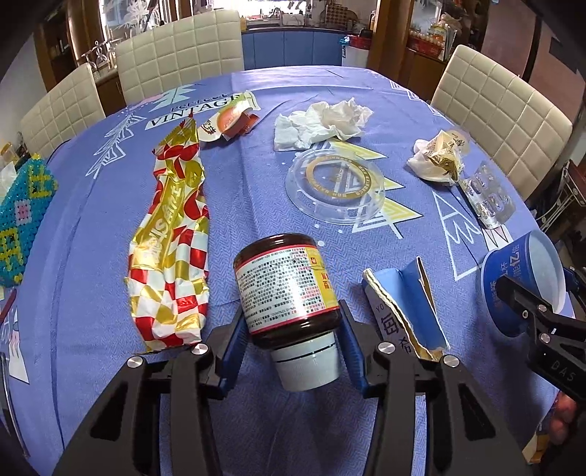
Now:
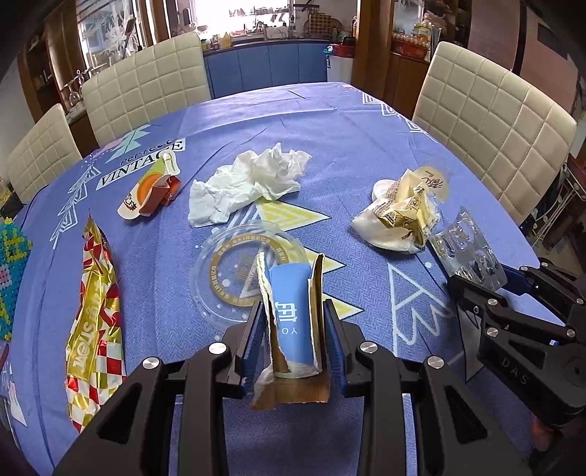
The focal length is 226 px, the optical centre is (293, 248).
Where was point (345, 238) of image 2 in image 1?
[401, 171]
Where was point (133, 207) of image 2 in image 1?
[211, 131]
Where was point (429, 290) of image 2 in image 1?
[462, 213]
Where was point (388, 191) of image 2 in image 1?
[428, 145]
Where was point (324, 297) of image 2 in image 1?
[395, 203]
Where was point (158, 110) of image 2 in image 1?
[192, 76]
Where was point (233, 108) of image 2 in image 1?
[279, 77]
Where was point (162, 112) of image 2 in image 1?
[195, 79]
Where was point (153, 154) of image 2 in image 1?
[209, 103]
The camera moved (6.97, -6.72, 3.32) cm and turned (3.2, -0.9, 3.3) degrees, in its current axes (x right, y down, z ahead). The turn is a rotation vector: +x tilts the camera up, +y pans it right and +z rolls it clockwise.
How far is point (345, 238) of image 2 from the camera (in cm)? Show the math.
In image 1: (401, 171)
Lens distortion: too large to triangulate
Depth ≈ 17.4 cm
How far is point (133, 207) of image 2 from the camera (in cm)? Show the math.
In image 1: (211, 131)
Lens distortion: too large to triangulate
Depth ≈ 18.3 cm
